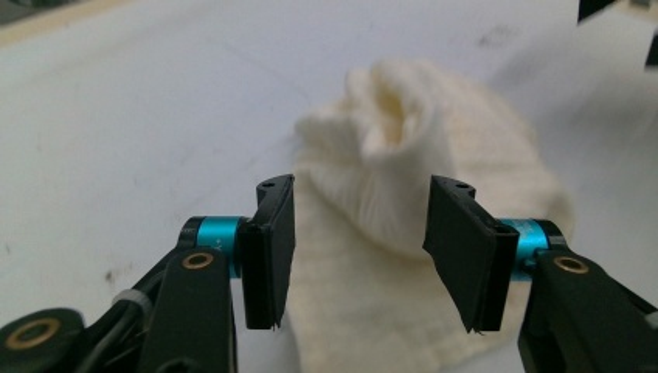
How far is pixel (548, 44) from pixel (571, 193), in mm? 182 millimetres
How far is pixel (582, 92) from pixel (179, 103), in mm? 313 millimetres
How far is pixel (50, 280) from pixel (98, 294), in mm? 26 millimetres
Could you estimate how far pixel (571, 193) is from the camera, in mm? 205 millimetres
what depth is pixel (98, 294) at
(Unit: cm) 15.8 centimetres
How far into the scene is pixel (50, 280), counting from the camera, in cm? 16.1 centimetres
